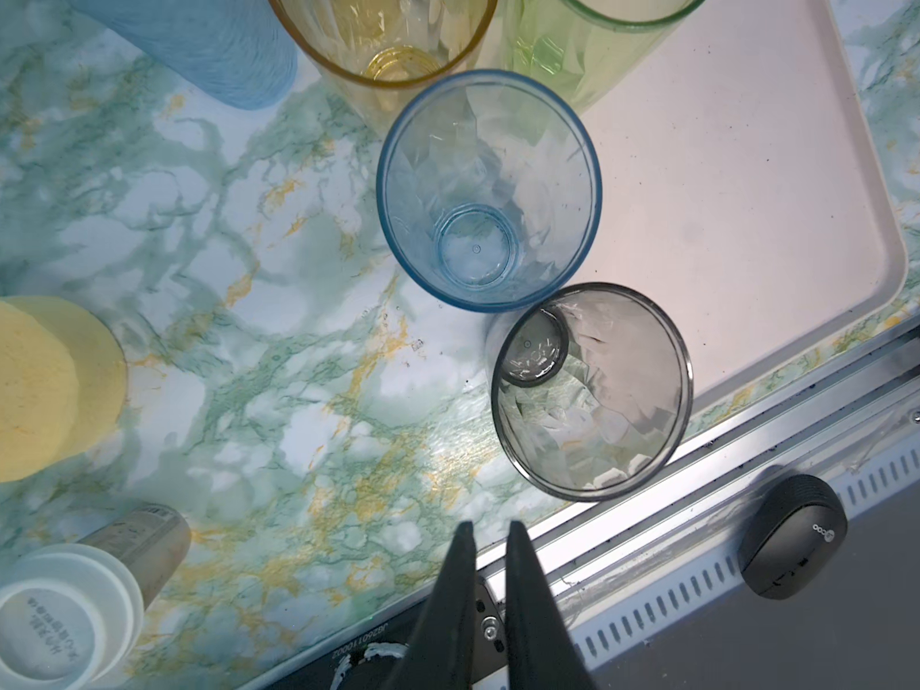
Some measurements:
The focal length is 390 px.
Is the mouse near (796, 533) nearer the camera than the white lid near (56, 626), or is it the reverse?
The white lid.
